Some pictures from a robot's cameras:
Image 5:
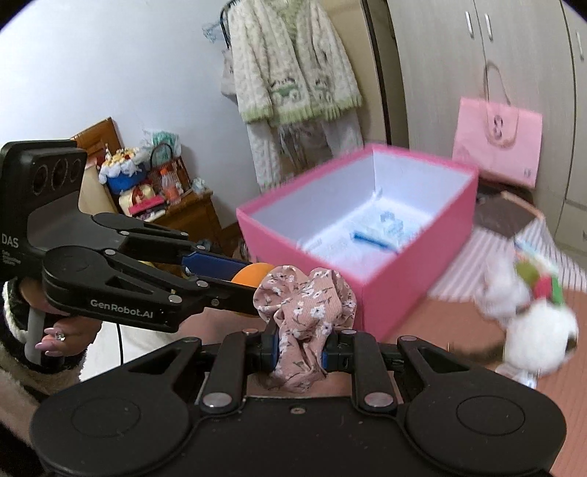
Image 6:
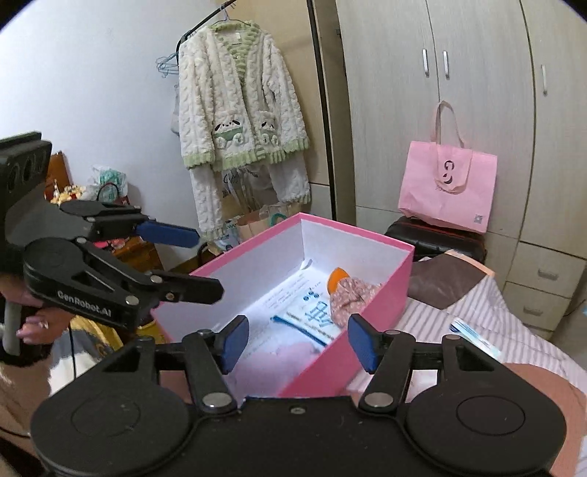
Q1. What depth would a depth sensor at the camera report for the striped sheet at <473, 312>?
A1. 413 millimetres

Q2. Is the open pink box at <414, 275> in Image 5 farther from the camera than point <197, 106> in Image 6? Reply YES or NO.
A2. NO

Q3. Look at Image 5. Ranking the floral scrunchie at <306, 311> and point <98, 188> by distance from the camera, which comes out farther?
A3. point <98, 188>

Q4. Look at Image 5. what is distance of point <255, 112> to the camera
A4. 942 millimetres

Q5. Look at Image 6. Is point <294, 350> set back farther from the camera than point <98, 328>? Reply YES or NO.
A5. NO

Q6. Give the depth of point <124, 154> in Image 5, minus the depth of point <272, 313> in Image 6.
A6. 650 millimetres

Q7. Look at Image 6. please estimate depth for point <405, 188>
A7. 857 millimetres

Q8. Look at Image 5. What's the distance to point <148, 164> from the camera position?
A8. 1213 millimetres

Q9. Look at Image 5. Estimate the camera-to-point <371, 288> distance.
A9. 210 millimetres

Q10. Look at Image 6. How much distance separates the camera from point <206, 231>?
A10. 1161 millimetres

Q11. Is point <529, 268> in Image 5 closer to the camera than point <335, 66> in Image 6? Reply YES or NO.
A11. YES

